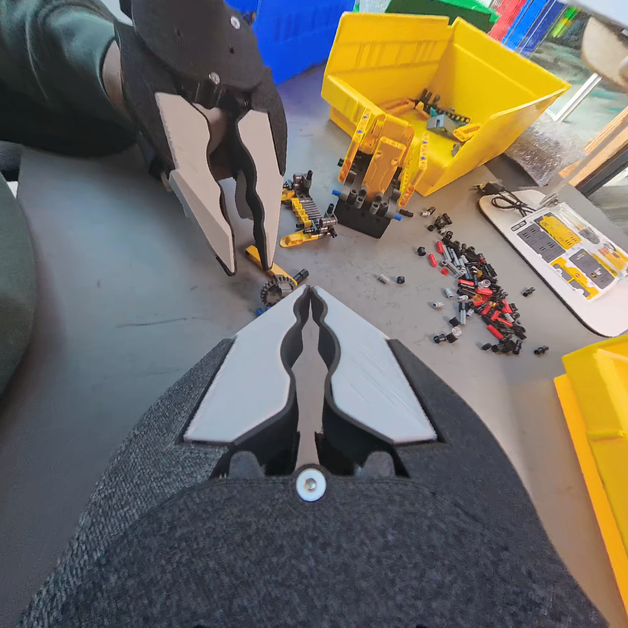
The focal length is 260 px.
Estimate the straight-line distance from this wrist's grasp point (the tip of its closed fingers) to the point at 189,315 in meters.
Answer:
0.10

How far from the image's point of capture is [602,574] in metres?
0.17

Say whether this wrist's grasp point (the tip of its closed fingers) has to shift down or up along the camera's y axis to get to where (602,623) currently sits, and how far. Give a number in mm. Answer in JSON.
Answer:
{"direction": "down", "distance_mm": 62}

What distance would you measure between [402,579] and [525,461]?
22.8 cm

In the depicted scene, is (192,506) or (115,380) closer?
(192,506)

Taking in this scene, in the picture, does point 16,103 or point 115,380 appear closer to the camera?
point 115,380

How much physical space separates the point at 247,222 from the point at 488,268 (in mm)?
265

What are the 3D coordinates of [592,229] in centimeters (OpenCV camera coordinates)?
(42.9, -13.1, 40.6)

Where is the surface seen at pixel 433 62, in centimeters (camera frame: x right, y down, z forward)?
(20.5, -43.3, 45.3)

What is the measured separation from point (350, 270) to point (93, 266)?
208 millimetres

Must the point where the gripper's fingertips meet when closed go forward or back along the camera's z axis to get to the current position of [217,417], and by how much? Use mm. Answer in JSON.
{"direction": "back", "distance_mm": 84}

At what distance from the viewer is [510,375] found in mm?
236

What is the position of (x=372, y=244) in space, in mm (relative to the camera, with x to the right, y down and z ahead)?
(61, -73, 278)

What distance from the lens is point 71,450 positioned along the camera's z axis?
0.470 feet

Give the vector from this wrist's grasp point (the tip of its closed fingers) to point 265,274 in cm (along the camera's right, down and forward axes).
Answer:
(-4.2, -2.0, 7.6)

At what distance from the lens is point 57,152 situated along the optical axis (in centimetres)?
23.8

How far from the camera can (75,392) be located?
15.6 centimetres

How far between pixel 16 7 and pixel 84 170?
101mm

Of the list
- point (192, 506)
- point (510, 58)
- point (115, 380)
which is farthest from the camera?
point (510, 58)

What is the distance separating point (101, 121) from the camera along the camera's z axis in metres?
0.25

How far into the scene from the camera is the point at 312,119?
0.37m

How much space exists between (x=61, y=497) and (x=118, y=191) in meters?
0.23

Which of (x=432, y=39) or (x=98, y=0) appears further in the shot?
(x=432, y=39)

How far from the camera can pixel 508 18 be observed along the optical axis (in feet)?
11.09

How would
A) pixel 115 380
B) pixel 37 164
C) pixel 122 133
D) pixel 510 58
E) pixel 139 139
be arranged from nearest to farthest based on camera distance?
1. pixel 115 380
2. pixel 139 139
3. pixel 37 164
4. pixel 122 133
5. pixel 510 58

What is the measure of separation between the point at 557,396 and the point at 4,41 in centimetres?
53.1

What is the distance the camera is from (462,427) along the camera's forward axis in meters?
0.07
